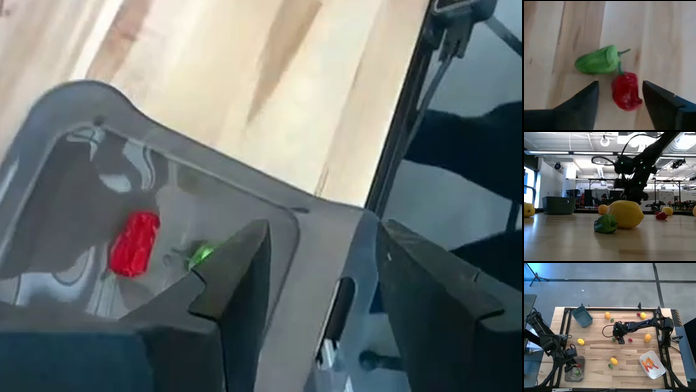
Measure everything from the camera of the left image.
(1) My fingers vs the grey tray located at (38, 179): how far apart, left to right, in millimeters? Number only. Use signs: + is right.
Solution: -153
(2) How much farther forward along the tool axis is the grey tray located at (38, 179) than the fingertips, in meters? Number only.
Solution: 0.113
